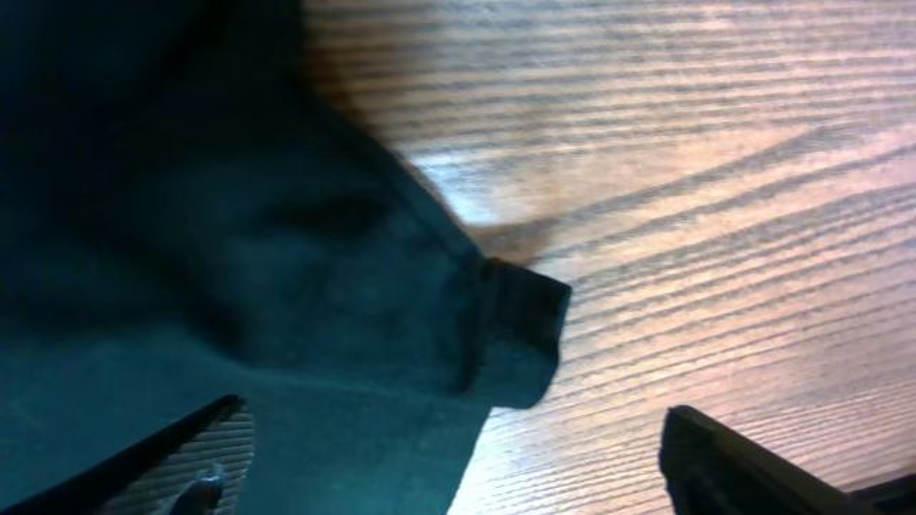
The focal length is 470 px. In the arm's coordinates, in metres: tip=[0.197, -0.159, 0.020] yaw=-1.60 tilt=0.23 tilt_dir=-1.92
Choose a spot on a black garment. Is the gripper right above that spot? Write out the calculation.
Black garment: at (236, 262)
Where the gripper would land: (435, 345)
Offset right in the image: about -0.043 m
Offset up in the image: about 0.026 m
Image right, in the arm's axes = (cos(yaw), sin(yaw)) = (cos(-1.60), sin(-1.60)) = (-0.029, -1.000)
Image up, in the arm's axes = (-sin(yaw), cos(yaw)) = (1.000, -0.029)
Move = offset right * image right + offset up * image up = -0.043 * (-0.029, -1.000) + 0.026 * (1.000, -0.029) = (0.027, 0.042) m
Goal = tip + move = (0.197, -0.159) + (0.027, 0.042) = (0.224, -0.117) m
Distance to move = sqrt(0.027^2 + 0.042^2) = 0.050 m
Lined up (within 0.02 m)? 0.050 >= 0.02, so no
